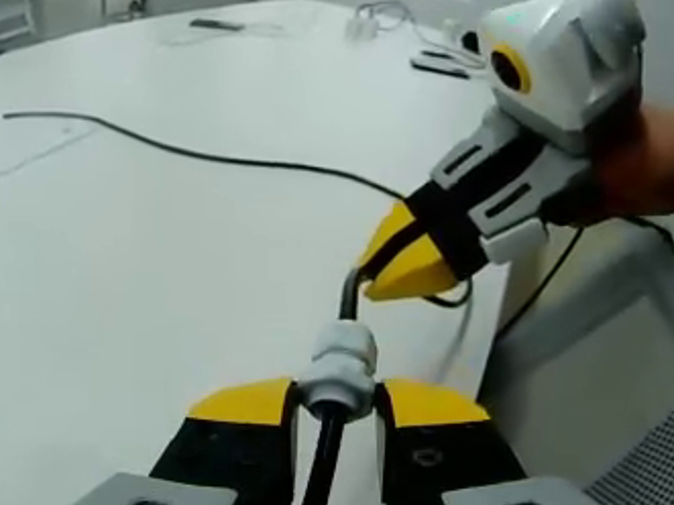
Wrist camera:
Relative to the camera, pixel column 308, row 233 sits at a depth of 44.5 centimeters.
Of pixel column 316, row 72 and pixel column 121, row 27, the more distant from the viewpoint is pixel column 121, row 27.
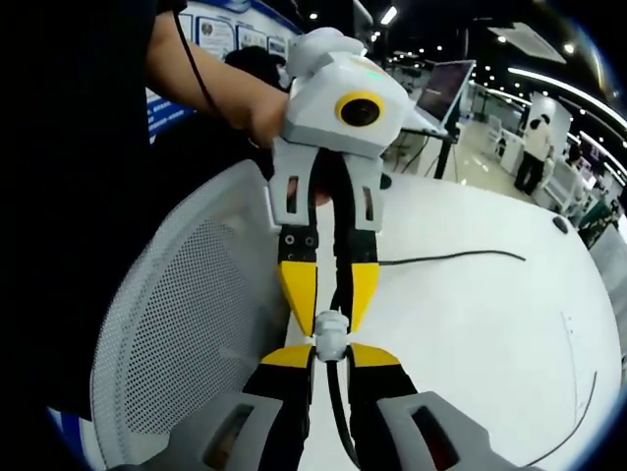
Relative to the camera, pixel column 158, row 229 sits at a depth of 17.3 centimeters.
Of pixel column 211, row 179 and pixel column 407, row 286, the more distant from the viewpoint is pixel column 407, row 286.
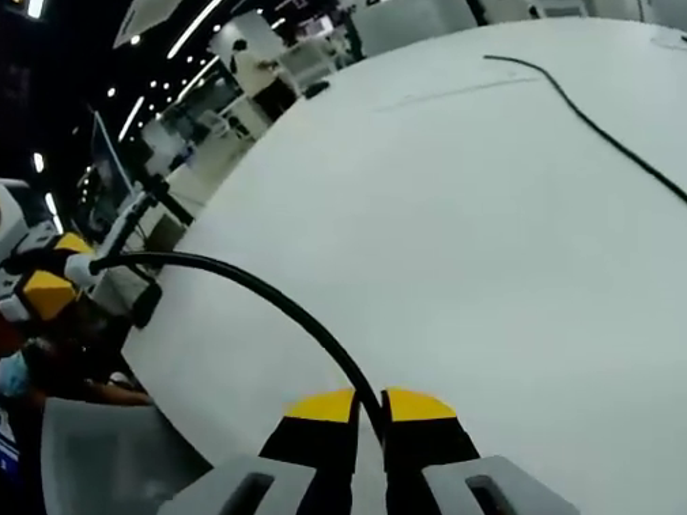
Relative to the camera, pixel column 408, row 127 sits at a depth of 38.2 centimeters.
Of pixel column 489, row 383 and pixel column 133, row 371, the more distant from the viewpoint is pixel column 133, row 371.
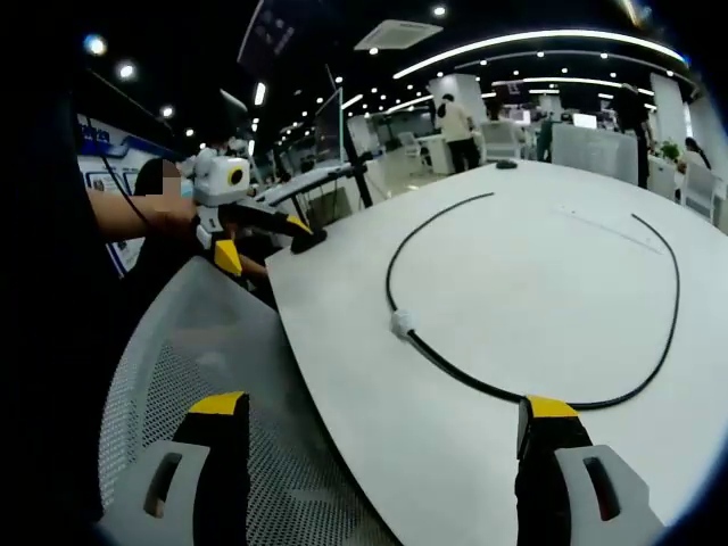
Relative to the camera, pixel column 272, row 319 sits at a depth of 34.5 centimeters.
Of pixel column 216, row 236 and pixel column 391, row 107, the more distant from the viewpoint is pixel column 391, row 107.
